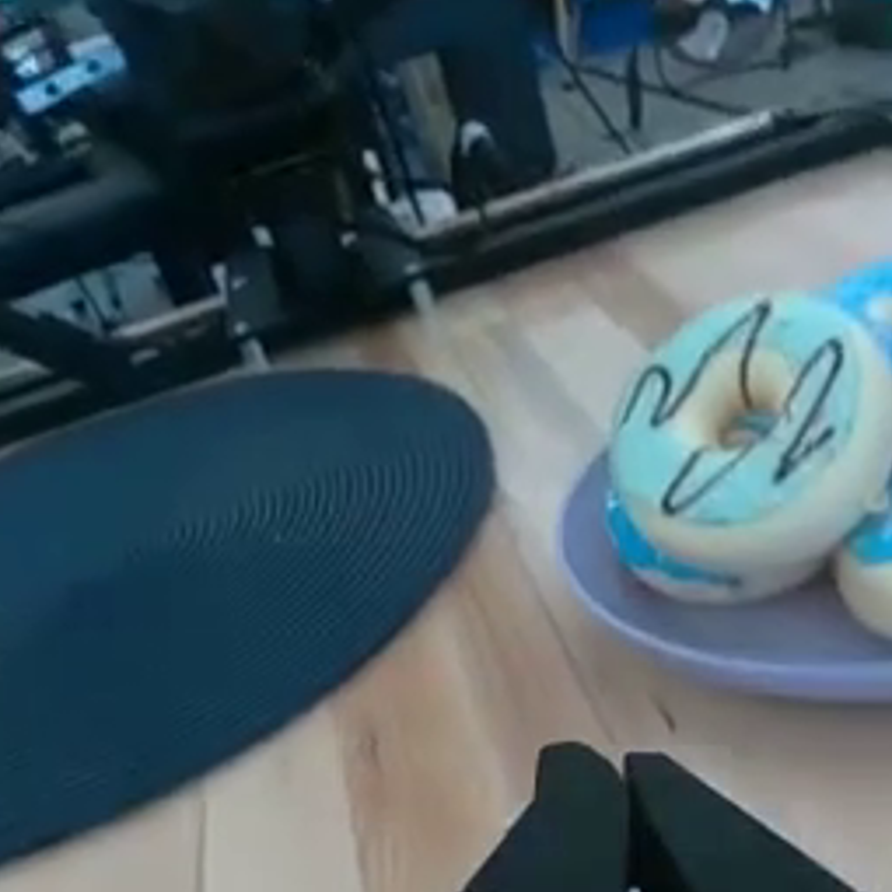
Prompt: Quick one: the small white donut near (753,446) narrower than 4cm? True or false?
Response: false

Prompt: Which way does the small white donut near (753,446) need to move, left or right, to be horizontally centred in the photo?
Response: left

